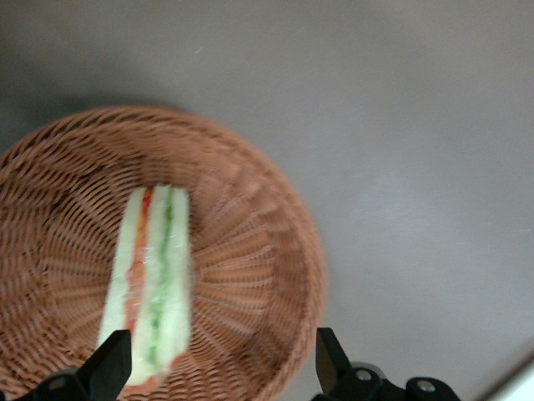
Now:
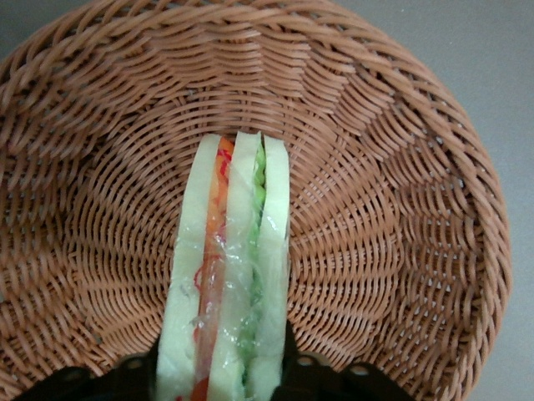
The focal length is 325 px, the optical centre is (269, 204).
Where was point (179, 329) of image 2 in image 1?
[113, 303]
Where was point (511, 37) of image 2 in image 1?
[324, 120]
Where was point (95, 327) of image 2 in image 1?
[61, 326]
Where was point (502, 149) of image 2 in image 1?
[332, 186]
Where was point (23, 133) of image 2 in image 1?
[14, 193]
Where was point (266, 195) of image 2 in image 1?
[172, 224]
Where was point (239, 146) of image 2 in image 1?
[154, 195]
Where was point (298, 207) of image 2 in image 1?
[201, 231]
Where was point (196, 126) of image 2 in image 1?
[130, 181]
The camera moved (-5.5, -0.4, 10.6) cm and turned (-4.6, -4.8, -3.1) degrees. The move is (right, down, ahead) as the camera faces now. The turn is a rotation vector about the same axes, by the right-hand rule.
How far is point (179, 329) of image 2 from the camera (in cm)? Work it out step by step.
Same point in image 1: (113, 303)
Lens distortion: small
With the camera's turn undone = (113, 303) rotated by (4.6, 4.8, 3.1) degrees = (144, 265)
Disparity in y = 265 - 329 = -64 px
Pixels from centre = 265 - 204 = 61 px
Depth = (focal length · move down - pixels from centre · move ahead) / disparity = (325 · (-0.4) - 61 · 10.6) / (-64) = (-130 - 646.6) / (-64) = -776.6 / (-64) = 12.1 cm
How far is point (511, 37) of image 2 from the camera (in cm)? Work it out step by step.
Same point in image 1: (324, 120)
Lens distortion: small
With the camera's turn undone = (324, 120) rotated by (4.6, 4.8, 3.1) degrees = (360, 94)
Disparity in x = 360 - 511 = -151 px
Pixels from centre = 360 - 269 = 91 px
Depth = (focal length · move right - pixels from centre · move ahead) / disparity = (325 · (-5.5) - 91 · 10.6) / (-151) = (-1787.5 - 964.6) / (-151) = -2752.1 / (-151) = 18.2 cm
